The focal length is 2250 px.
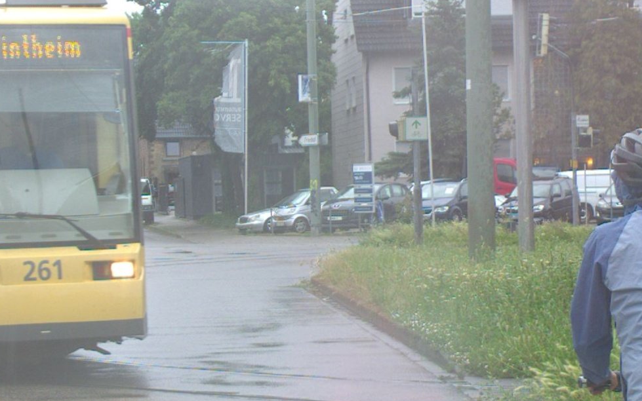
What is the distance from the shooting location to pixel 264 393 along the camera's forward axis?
52.7 feet

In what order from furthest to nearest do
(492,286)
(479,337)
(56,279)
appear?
(492,286) → (479,337) → (56,279)

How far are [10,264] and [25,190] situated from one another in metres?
0.74

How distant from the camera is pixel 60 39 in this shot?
18.1 metres

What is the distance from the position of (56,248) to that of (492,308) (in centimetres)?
401

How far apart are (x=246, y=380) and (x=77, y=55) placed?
9.88 ft

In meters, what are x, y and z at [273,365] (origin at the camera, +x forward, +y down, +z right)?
(18.63, 1.36, -0.39)

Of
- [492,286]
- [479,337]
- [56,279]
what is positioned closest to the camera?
[56,279]

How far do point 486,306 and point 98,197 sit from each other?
3678 millimetres

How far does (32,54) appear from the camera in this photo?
18.0 meters

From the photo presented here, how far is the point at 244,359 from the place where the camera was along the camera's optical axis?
19559mm

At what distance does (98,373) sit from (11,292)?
1411 mm

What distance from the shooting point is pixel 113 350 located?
59.0 ft

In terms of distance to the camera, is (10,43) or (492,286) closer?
(10,43)

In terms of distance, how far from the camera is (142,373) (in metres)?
18.2

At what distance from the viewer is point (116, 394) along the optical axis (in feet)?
54.8

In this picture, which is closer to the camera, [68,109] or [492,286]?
[68,109]

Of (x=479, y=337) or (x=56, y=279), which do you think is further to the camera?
(x=479, y=337)

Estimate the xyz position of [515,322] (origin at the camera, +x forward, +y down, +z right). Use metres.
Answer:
(18.51, 1.00, 1.60)

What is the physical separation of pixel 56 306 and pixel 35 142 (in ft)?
6.05

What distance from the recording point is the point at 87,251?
17.7 m

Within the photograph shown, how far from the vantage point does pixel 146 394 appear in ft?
53.2

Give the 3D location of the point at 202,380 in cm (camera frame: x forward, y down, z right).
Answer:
(1758, 140, -93)
